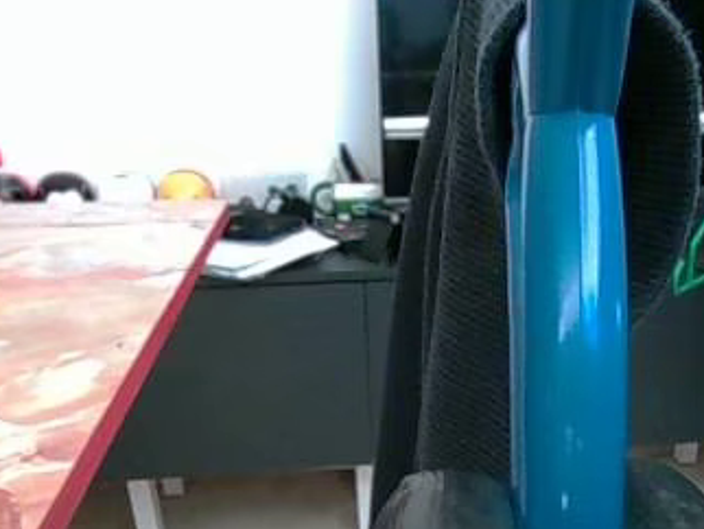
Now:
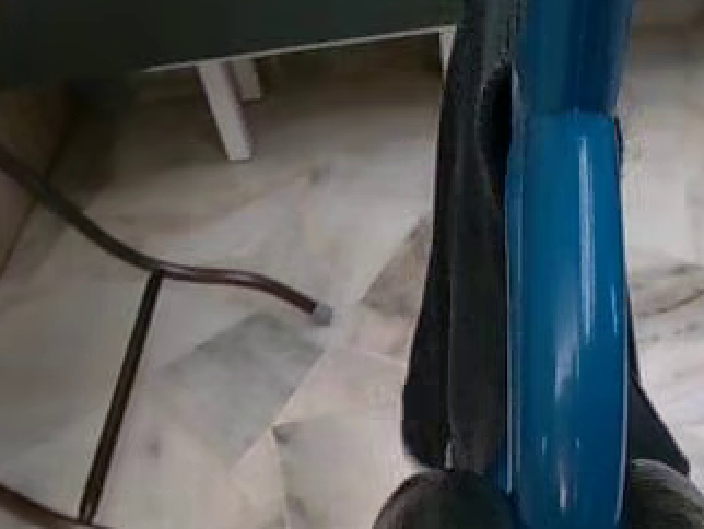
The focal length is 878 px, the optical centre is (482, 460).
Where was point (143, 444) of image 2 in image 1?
out of view
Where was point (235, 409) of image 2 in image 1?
out of view
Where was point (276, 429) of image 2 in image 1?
out of view
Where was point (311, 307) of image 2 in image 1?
out of view
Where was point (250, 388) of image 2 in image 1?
out of view
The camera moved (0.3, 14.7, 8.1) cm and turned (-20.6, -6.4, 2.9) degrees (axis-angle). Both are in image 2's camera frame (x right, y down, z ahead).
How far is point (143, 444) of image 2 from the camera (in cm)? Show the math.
In image 1: out of view, so can't triangulate
Depth: about 104.0 cm
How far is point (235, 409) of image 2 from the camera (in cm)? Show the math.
In image 1: out of view, so can't triangulate
Depth: about 106.7 cm
